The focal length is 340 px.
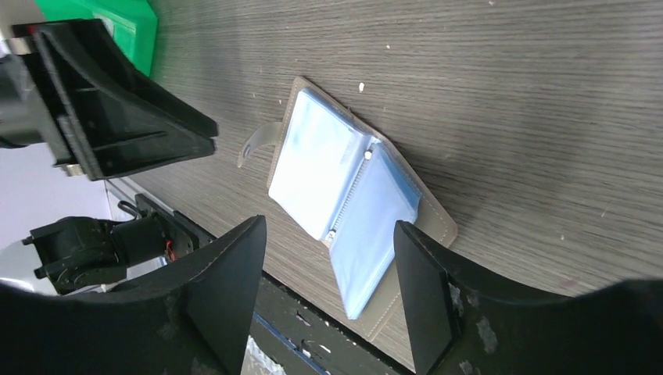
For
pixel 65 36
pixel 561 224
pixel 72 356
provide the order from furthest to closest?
pixel 65 36, pixel 561 224, pixel 72 356

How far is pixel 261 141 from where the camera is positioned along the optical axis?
276 mm

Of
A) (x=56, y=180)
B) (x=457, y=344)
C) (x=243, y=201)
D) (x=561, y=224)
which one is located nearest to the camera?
(x=457, y=344)

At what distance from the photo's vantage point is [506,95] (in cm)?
15.6

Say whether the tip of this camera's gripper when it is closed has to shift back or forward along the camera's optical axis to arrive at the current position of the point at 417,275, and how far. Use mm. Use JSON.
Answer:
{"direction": "back", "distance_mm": 44}

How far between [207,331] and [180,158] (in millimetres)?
205

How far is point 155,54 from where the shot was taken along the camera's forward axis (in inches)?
15.51

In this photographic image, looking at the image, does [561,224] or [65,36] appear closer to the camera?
[561,224]

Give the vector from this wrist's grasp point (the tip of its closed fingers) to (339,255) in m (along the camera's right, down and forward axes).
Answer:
(0.007, 0.027, 0.074)

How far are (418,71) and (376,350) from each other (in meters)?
0.207

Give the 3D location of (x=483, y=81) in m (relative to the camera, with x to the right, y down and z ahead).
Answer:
(0.072, -0.051, 0.161)

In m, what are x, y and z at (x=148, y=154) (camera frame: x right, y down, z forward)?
(-0.137, -0.026, 0.250)

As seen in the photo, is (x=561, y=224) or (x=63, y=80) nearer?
(x=561, y=224)

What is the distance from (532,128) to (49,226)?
0.499m

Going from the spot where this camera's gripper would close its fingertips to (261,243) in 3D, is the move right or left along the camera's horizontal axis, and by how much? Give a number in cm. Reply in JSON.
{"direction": "left", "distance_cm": 2.7}

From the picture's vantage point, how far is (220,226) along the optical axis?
15.32 inches

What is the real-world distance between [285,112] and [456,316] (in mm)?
210

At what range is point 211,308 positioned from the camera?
0.084 meters

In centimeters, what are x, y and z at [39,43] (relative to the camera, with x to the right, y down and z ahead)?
(-16.9, -8.3, 19.2)

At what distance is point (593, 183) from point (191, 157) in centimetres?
25.2

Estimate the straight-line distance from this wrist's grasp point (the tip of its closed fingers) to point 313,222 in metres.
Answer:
0.105

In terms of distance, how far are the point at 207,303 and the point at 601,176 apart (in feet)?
0.513

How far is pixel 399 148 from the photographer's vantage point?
202 millimetres

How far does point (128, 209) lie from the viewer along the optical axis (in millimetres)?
602

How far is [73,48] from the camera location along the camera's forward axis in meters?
0.204

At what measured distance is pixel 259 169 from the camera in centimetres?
30.6

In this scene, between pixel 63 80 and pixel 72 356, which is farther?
pixel 63 80
